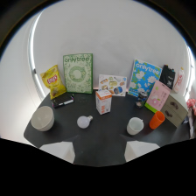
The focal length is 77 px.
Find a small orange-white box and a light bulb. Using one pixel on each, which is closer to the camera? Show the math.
Small orange-white box: pixel (103, 102), depth: about 36.9 cm
Light bulb: pixel (84, 121), depth: about 32.3 cm
Compare the depths: 32.3 < 36.9
Answer: light bulb
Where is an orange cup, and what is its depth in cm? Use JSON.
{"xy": [157, 120], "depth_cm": 28.6}
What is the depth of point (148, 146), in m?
0.064
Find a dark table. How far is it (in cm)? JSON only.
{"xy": [105, 136], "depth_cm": 32.2}
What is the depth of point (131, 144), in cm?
8.0
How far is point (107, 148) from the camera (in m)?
0.274
